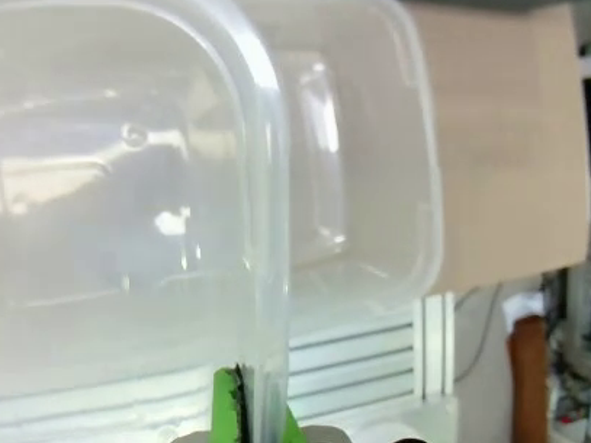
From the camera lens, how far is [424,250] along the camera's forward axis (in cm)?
33.8

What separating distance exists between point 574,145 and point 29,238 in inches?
20.32

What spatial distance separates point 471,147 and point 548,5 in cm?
15.9

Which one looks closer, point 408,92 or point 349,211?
point 408,92

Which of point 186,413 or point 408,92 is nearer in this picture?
point 408,92

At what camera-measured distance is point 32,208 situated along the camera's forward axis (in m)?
0.315

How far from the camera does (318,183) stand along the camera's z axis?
41.3 cm

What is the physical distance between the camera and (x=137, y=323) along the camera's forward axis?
358 millimetres

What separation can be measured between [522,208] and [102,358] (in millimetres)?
402

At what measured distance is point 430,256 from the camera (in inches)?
13.30

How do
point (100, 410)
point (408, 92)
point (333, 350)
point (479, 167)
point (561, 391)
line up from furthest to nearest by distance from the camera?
point (561, 391)
point (333, 350)
point (479, 167)
point (100, 410)
point (408, 92)

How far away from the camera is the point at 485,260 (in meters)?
0.476

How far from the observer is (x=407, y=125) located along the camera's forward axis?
1.125ft

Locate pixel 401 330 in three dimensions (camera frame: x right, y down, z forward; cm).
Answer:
(12.9, 12.8, 61.8)

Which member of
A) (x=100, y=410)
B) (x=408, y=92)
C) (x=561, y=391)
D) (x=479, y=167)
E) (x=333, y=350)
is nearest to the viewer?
(x=408, y=92)

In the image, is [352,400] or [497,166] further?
[352,400]

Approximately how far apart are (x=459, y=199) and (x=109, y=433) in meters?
0.367

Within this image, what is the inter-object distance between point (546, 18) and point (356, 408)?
0.492 metres

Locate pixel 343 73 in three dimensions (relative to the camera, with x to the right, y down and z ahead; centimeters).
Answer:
(4.0, -11.9, 41.2)

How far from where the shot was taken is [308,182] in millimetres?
411

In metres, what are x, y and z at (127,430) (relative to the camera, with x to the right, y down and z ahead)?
(-0.140, 0.174, 0.401)

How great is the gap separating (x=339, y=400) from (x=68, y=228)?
39.5cm

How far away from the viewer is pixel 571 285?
156.2cm
